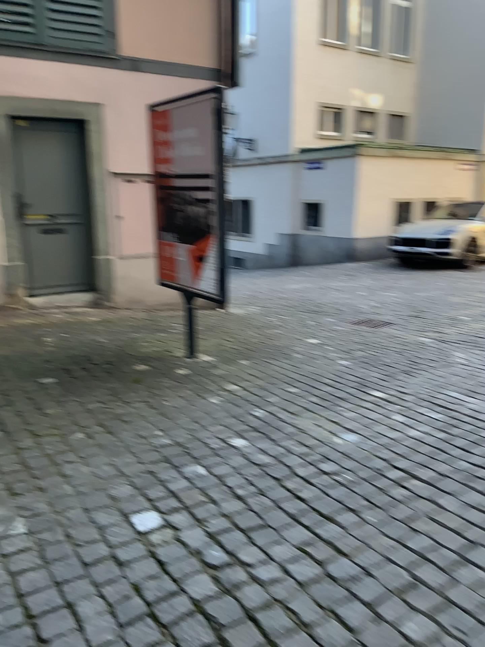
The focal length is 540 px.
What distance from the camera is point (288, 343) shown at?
4.72 m

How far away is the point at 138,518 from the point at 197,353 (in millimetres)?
2263

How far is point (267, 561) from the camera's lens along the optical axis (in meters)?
1.80

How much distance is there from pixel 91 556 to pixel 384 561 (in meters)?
0.99

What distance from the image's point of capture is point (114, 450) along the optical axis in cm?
254

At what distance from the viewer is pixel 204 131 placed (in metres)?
4.12

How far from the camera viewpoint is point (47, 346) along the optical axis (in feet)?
13.9

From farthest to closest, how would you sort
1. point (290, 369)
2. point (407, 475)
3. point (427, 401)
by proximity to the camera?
point (290, 369), point (427, 401), point (407, 475)

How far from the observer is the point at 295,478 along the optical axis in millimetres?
2361

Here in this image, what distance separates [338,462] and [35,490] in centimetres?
134

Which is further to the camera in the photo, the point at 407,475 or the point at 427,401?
the point at 427,401

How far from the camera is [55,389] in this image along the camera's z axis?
10.9ft

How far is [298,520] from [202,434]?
84 centimetres

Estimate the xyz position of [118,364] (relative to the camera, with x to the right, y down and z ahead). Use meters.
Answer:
(-0.88, 0.34, 3.85)

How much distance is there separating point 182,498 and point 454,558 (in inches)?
40.5

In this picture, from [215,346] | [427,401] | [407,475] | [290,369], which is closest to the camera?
[407,475]

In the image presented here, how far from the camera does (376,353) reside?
14.6 ft

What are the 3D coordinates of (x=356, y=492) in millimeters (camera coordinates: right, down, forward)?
(483, 743, 2258)

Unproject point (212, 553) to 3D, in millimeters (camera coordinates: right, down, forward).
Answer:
(-100, 809, 1830)

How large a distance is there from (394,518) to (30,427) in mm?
1821

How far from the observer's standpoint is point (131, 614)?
1562 mm
